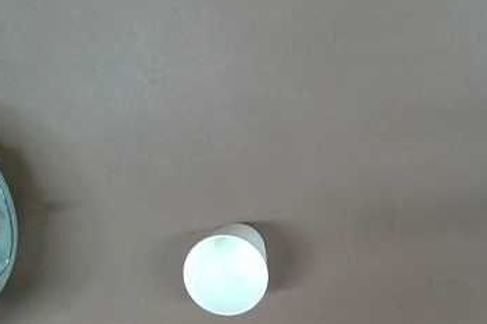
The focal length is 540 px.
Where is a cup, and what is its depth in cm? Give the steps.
Pixel: (226, 266)
Edges: (184, 269), (267, 269)
Apparent span = 267 − 184 = 83 px
Actual span ≈ 7.3 cm
Distance = focal length × actual span ÷ apparent span = 540 × 7.3 ÷ 83 = 47.5 cm
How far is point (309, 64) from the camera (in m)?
0.510
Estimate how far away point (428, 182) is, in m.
0.537
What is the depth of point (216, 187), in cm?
54.6
